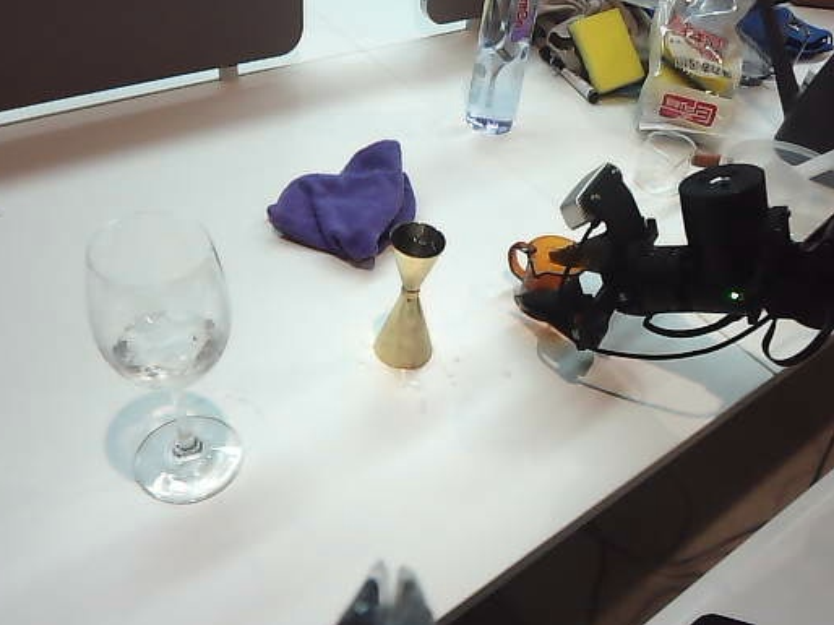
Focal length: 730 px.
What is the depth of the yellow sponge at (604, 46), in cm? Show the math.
Real span ~ 10.6 cm
Edges: (592, 15), (622, 87)
Span in the image = sqrt((622 - 592)**2 + (87 - 15)**2) = 78 px
Depth = focal length * real span / span in the image = 730 * 10.6 / 78 = 99.2 cm
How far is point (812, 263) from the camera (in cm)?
53.9
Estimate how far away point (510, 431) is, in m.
0.607
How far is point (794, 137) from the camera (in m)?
0.970
